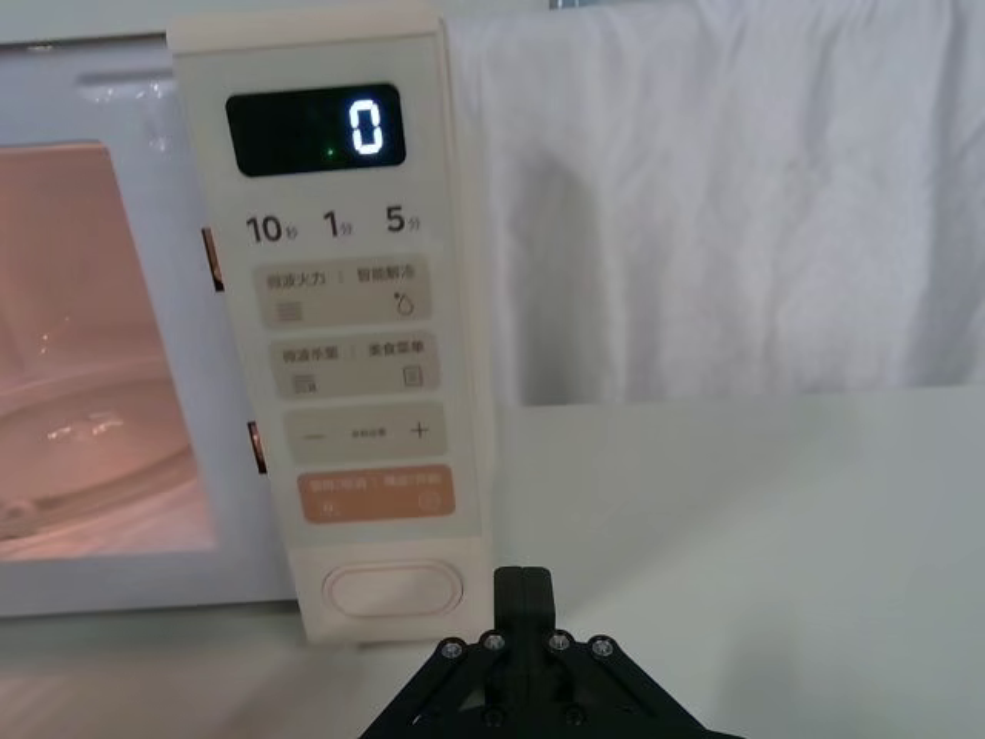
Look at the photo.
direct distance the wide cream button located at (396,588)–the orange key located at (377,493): 4.7 cm
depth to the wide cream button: 25.2 cm
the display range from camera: 18.5 cm
